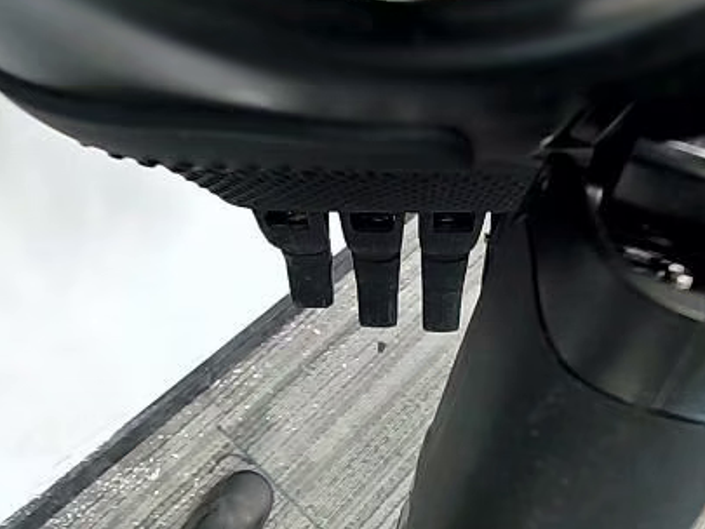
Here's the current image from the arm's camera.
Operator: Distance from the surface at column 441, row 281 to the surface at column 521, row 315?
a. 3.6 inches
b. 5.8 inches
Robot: a
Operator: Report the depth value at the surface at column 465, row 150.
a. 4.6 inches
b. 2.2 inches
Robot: b
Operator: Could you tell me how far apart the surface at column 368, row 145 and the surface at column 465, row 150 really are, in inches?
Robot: 0.4 inches
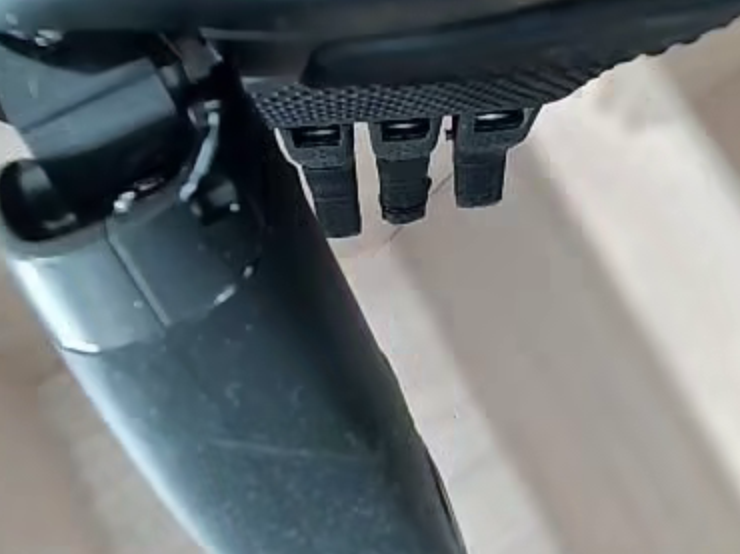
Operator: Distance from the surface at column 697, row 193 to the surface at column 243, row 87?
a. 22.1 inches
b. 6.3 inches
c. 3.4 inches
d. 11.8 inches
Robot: d
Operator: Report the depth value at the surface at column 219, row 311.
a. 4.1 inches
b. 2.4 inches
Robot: b
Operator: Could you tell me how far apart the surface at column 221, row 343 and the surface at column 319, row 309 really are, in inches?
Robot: 0.5 inches
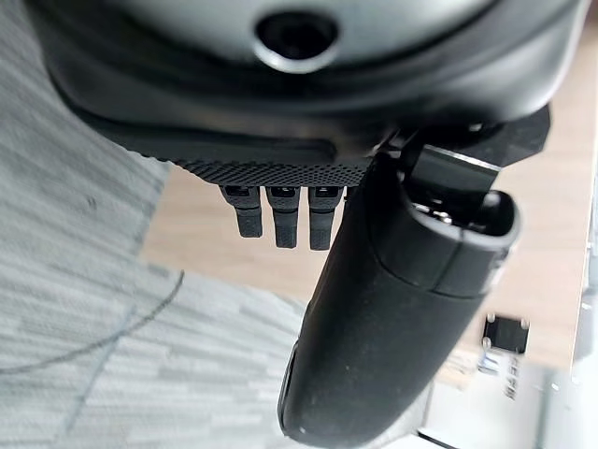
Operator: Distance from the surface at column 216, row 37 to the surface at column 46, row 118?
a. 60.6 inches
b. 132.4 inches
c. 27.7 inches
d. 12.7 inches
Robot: c
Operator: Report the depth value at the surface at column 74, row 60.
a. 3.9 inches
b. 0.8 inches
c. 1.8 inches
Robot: c
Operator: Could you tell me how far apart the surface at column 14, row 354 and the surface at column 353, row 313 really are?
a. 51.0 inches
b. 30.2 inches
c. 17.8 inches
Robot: b
